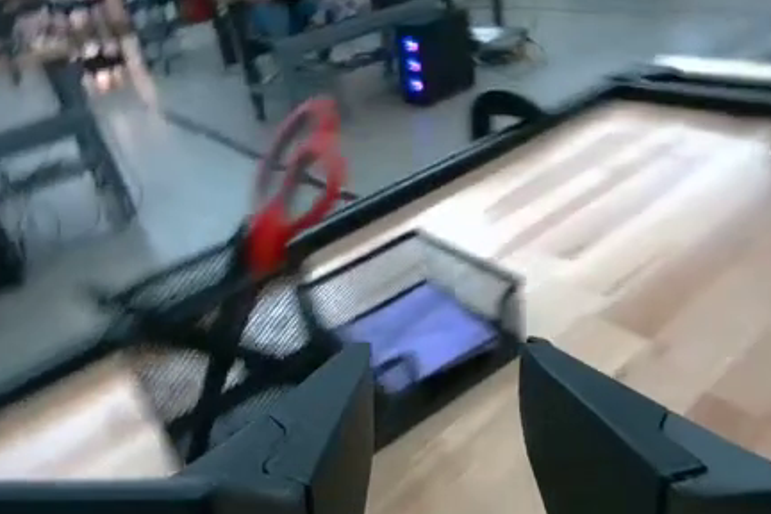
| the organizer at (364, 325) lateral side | Left |
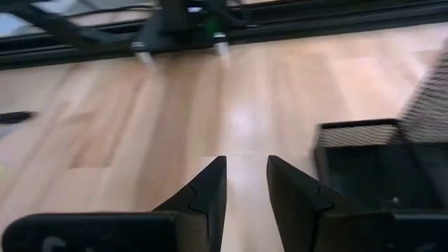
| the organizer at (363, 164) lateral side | Right |
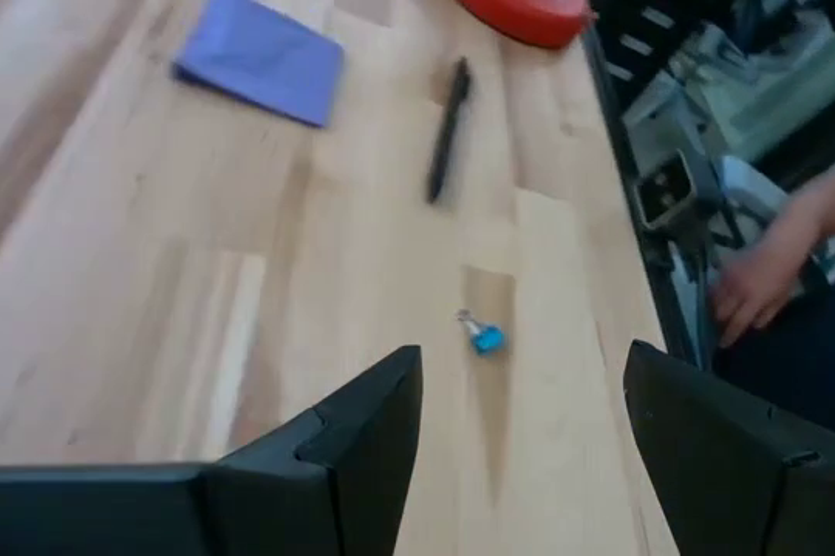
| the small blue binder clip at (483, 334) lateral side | Left |
